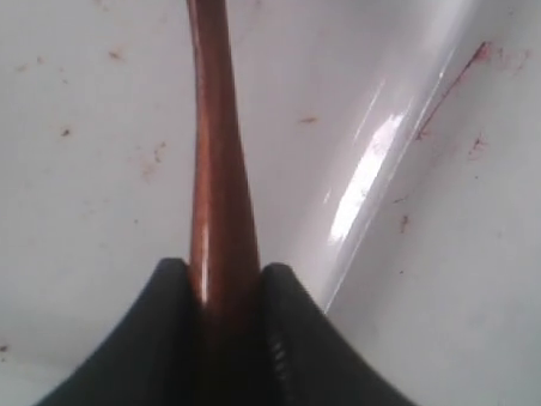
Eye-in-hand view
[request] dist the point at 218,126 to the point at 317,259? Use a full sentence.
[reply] The distance from the point at 218,126 to the point at 317,259 is 11 centimetres.
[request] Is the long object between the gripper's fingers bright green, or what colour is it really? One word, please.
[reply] Brown
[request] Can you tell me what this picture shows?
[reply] A gripper holds a long, glossy, reddish-brown object over a pale surface with scattered reddish specks and smears.
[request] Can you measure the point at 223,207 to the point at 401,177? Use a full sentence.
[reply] Between the point at 223,207 and the point at 401,177, the distance is 12 centimetres.
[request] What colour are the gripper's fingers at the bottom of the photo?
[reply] The gripper's fingers look black or very dark grey.
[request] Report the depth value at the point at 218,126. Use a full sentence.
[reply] In this image, the depth of the point at 218,126 is roughly 11 centimetres.
